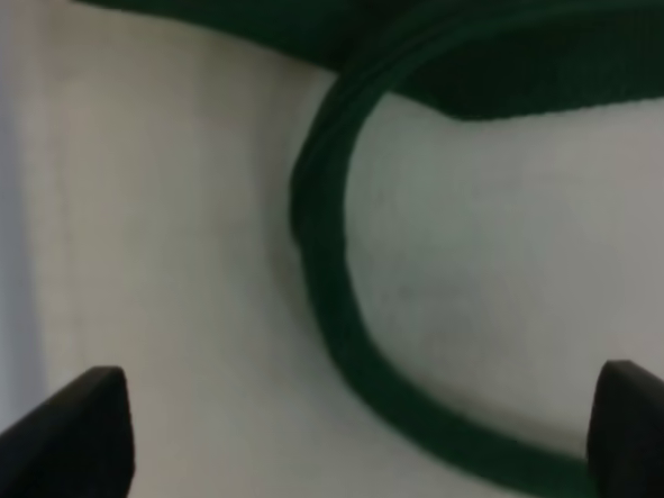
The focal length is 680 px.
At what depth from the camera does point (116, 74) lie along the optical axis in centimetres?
19.2

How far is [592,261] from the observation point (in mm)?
208

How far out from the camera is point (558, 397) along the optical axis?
22.2 cm

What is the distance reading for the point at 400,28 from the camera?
0.592 ft

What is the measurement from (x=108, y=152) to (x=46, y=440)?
11.8 centimetres

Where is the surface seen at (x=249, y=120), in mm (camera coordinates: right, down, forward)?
(-23, -36, 194)

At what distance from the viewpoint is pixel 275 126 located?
19.5 centimetres

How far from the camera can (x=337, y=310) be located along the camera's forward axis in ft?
0.692

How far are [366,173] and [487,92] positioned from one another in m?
0.041

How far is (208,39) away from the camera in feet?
0.620

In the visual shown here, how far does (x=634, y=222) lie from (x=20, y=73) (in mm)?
182

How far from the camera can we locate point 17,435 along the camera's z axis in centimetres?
9.6

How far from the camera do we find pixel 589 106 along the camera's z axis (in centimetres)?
19.4

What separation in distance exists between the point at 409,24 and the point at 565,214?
0.074 meters

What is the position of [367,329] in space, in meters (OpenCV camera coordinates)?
(0.011, 0.025, 0.214)

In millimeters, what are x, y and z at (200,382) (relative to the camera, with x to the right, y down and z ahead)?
(-41, 42, 217)

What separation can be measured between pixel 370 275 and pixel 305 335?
28mm

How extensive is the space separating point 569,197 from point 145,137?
12.5 cm
